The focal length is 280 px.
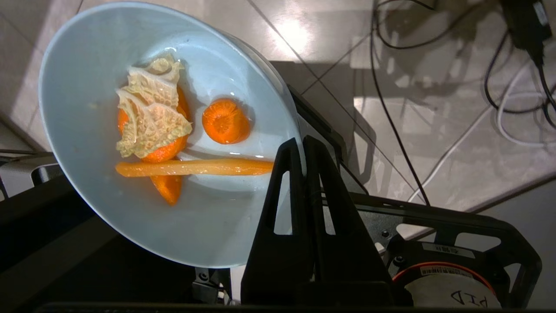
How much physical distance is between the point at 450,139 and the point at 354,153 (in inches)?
9.35

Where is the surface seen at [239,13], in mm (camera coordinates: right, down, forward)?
(-101, -357, 695)

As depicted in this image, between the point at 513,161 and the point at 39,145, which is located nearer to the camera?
the point at 513,161

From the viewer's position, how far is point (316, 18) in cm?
65.5

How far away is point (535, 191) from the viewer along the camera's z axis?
2.301 ft

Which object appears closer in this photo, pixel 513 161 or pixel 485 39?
pixel 485 39

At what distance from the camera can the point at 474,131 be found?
0.68 m

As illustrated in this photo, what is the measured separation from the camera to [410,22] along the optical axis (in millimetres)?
612

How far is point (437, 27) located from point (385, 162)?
1.118ft

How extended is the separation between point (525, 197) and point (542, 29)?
0.41 meters

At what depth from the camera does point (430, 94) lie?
2.182 feet

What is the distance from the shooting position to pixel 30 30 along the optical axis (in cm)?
86.5

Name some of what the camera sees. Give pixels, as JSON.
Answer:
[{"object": "scraps", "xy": [173, 134]}]

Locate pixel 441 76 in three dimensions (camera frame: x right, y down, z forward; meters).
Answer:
(0.373, -0.186, 0.643)

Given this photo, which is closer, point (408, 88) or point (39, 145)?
point (408, 88)

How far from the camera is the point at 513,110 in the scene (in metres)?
0.64

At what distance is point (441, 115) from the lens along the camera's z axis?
67.9cm

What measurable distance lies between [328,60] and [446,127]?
1.096 feet
